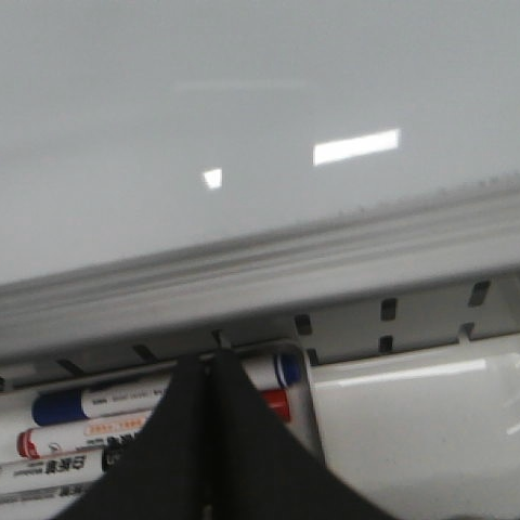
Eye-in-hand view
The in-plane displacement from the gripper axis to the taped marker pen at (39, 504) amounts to 8 centimeters left and 14 centimeters down.
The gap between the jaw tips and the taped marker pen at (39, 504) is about 19 centimeters.
